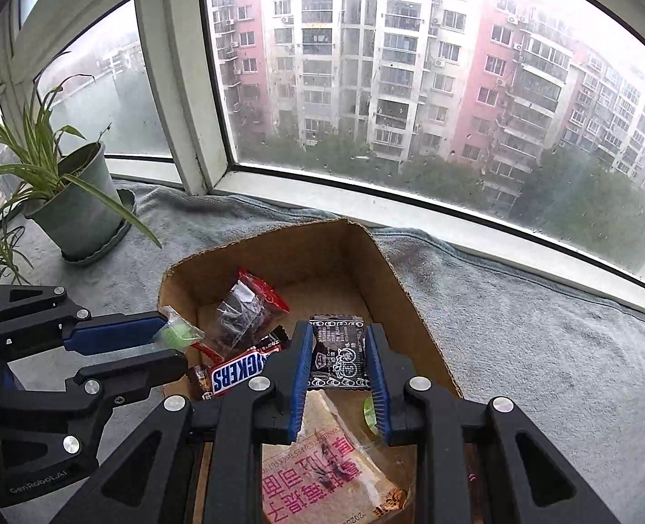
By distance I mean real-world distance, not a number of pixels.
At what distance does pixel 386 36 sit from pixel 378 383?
257 millimetres

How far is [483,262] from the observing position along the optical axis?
26.9 centimetres

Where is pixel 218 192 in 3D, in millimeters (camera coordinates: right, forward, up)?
(-138, 344, 92)

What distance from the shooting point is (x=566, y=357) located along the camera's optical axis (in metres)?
0.195

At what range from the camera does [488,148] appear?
223 mm

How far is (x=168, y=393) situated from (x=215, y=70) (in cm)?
31.9

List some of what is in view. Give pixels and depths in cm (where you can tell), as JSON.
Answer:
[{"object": "black wrapped snack", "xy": [338, 354], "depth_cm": 11.6}, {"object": "potted plant", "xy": [77, 210]}, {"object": "red-edged clear packet", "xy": [248, 314]}, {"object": "large flat pancake pack", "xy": [329, 481], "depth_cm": 12.4}, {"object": "cardboard box", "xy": [383, 295], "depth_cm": 21.2}]

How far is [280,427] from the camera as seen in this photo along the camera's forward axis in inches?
2.46

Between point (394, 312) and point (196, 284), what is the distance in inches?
6.54

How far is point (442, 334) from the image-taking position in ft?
0.747

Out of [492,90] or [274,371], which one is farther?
[492,90]

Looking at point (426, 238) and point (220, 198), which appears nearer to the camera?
point (426, 238)

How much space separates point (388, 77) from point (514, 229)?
22.2 centimetres

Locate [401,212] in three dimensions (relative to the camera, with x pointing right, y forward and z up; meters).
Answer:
(0.087, 0.297, 0.055)

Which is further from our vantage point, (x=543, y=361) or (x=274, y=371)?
(x=543, y=361)

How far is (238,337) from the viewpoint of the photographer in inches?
7.58

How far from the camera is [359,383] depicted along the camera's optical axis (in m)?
0.108

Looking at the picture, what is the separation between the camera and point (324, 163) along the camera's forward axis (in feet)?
1.022
